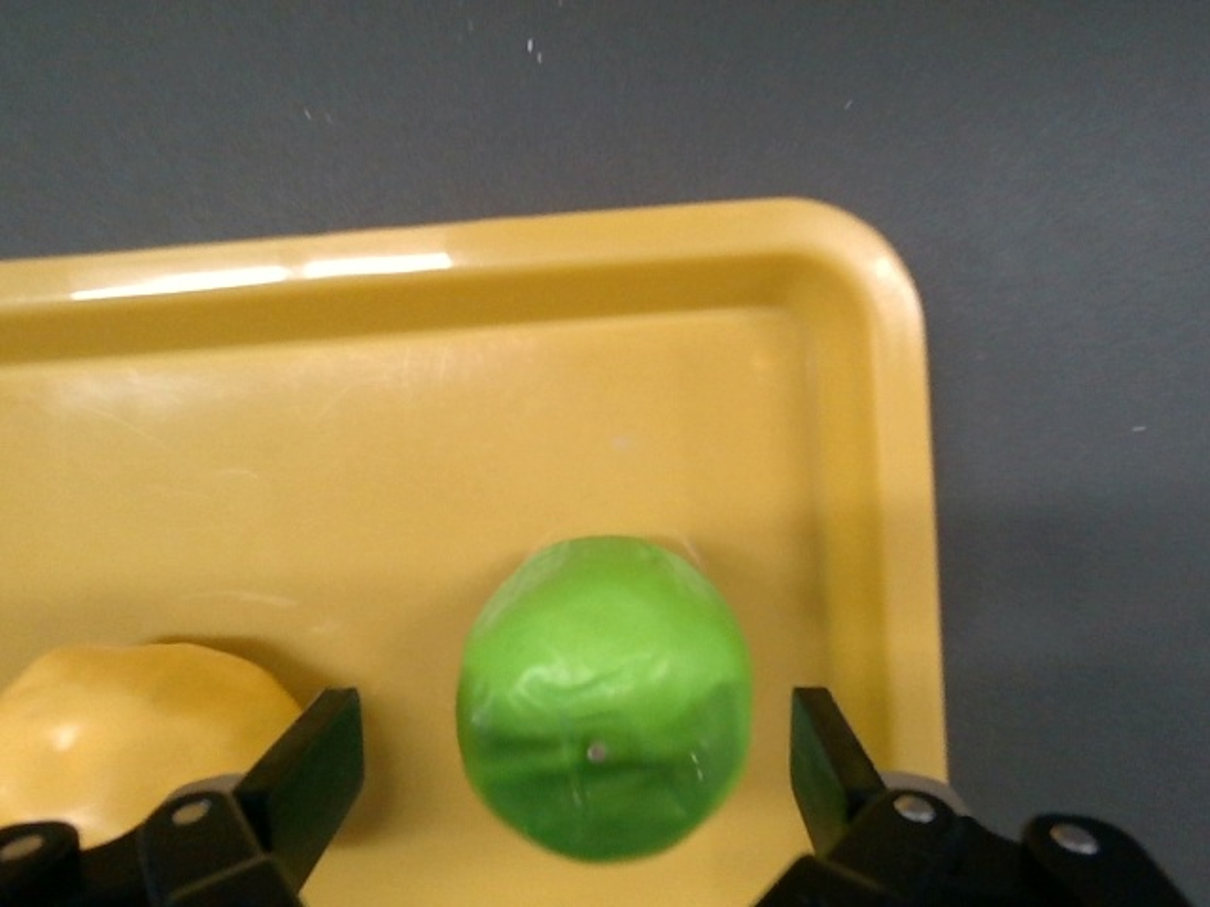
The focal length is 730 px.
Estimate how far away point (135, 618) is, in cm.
22.2
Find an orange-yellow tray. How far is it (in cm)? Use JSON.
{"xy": [284, 452], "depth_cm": 21.9}
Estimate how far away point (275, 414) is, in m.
0.219
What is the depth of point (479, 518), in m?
0.221
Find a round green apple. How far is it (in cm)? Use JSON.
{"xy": [607, 681], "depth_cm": 15.1}
